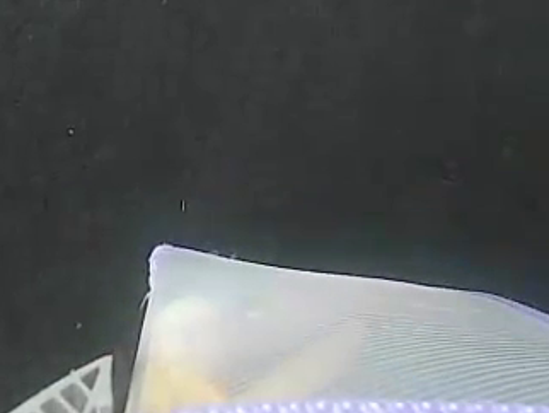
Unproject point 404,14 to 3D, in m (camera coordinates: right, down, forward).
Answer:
(0.045, -0.066, 0.278)

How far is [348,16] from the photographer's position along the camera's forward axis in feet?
0.899

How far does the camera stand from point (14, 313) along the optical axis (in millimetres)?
255

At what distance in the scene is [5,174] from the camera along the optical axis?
10.05 inches

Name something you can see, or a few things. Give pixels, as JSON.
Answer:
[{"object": "pouch", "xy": [447, 352]}]

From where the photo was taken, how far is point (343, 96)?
27.7 cm

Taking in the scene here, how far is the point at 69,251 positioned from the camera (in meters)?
0.260

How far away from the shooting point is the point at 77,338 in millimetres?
261

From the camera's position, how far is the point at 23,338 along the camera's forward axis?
10.09 inches

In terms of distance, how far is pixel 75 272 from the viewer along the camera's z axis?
0.260 metres
